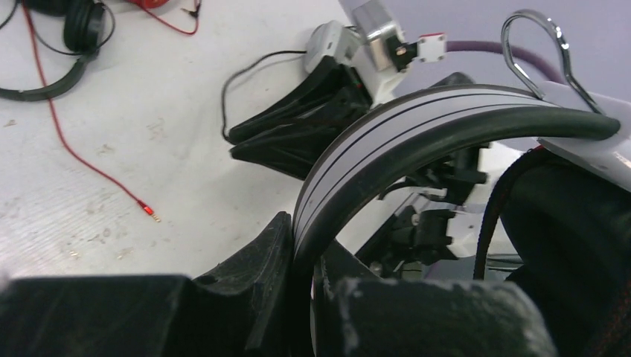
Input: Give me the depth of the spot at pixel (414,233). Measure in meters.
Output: 0.577m.
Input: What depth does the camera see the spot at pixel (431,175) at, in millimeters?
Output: 352mm.
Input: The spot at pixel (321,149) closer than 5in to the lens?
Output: No.
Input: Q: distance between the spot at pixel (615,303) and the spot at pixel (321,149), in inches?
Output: 8.8in.
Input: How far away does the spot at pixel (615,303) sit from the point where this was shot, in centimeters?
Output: 10.4cm.
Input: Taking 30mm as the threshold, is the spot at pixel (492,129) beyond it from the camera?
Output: Yes.
